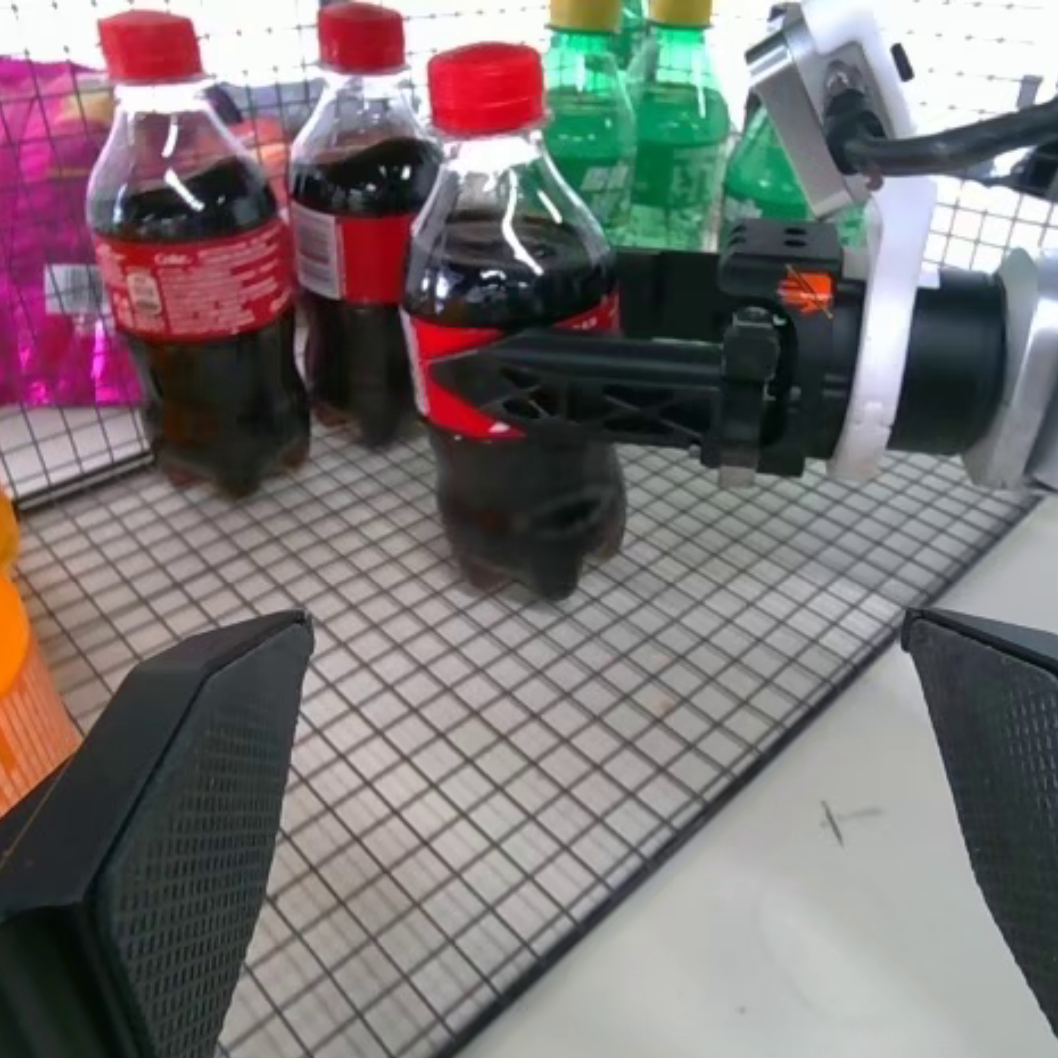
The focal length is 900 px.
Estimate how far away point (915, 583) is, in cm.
31.5
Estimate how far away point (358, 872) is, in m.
0.223
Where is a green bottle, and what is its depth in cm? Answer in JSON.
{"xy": [590, 114], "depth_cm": 36.7}
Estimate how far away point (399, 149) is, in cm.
30.8
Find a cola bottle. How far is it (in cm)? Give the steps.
Location: (510, 255)
Edges: (408, 325), (615, 316)
Span in the image = sqrt((615 - 408)^2 + (325 - 316)^2) = 207 px
Actual span ≈ 5.8 cm
Distance from the camera = focal length * actual span / span in the image = 900 * 5.8 / 207 = 25.2 cm
